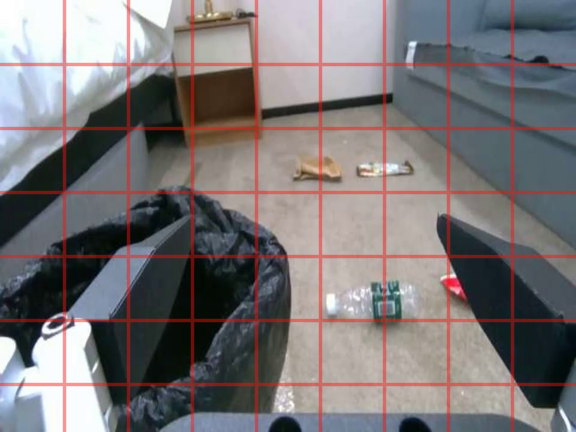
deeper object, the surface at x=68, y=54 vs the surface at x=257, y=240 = the surface at x=68, y=54
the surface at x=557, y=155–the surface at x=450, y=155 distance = 494 mm
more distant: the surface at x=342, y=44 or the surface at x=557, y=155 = the surface at x=342, y=44
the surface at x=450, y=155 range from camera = 1191 mm
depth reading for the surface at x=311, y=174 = 1129 mm
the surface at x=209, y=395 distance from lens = 193 mm
